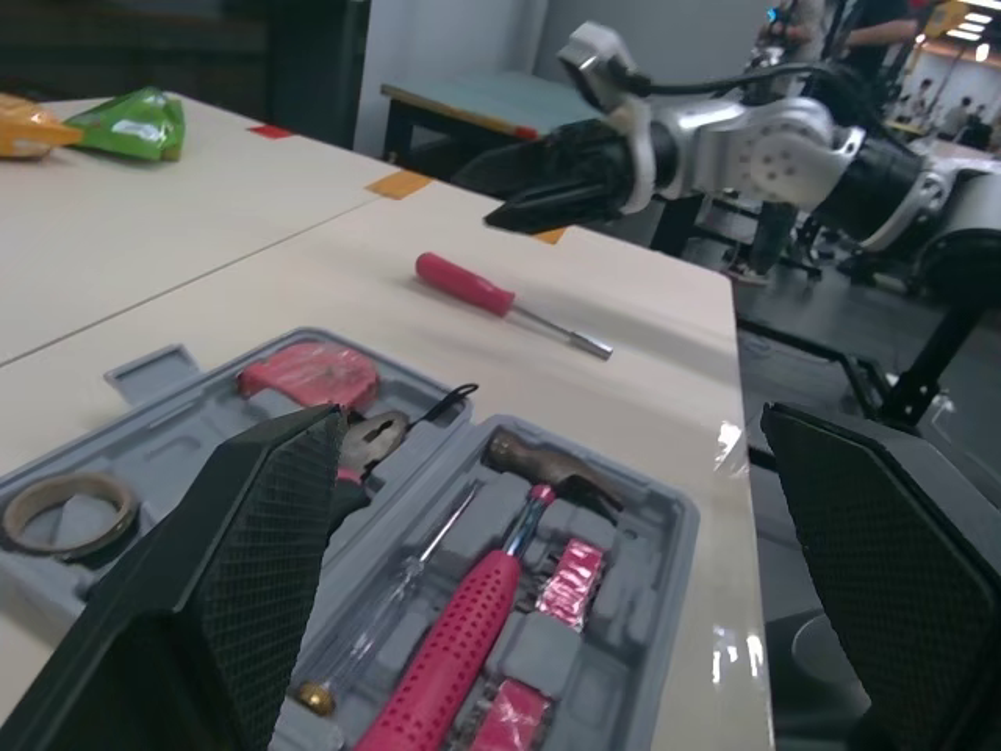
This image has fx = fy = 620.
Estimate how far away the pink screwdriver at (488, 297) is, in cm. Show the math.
Physical span ≈ 17.0 cm
Endpoints: (416, 261), (609, 358)
Span in the image = √((609 − 416)² + (358 − 261)²) = 216 px
Depth = focal length × physical span / span in the image = 620 × 17.0 / 216 = 48.8 cm
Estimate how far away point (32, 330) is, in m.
0.328
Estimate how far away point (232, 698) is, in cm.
6.3
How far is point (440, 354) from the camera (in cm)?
41.2
